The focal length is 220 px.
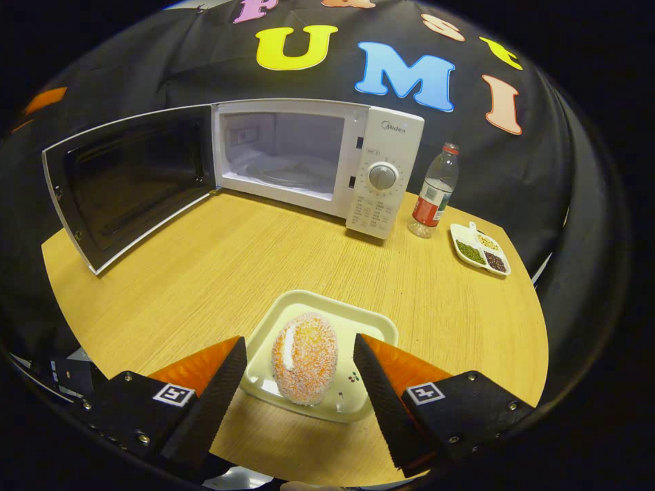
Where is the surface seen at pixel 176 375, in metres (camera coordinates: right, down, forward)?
(-0.073, 0.075, 0.072)

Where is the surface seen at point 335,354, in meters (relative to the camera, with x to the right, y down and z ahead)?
(0.009, 0.103, 0.164)

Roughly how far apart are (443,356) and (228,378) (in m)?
0.240

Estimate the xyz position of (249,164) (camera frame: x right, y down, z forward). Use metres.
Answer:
(-0.170, -0.211, 0.440)

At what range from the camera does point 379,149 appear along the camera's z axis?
0.892ft

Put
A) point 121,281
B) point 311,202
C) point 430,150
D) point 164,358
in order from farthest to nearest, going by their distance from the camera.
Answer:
1. point 430,150
2. point 311,202
3. point 121,281
4. point 164,358

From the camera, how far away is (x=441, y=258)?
37.3 cm

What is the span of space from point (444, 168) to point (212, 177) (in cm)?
45.6

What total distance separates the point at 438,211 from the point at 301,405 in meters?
0.408

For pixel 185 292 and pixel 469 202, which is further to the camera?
pixel 469 202

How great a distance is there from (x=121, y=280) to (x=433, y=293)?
460mm

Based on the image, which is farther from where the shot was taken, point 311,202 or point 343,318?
point 311,202

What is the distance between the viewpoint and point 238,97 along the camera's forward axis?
608mm

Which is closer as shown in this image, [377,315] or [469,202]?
[377,315]

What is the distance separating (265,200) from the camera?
43.2 centimetres

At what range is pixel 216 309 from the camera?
0.710ft

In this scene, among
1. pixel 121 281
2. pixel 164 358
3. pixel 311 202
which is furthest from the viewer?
pixel 311 202

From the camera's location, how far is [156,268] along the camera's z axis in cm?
23.9

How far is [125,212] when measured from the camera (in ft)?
0.746

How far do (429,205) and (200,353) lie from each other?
0.425m

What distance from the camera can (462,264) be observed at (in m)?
0.368

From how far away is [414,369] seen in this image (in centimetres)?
9.5

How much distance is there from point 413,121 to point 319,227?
0.254 metres
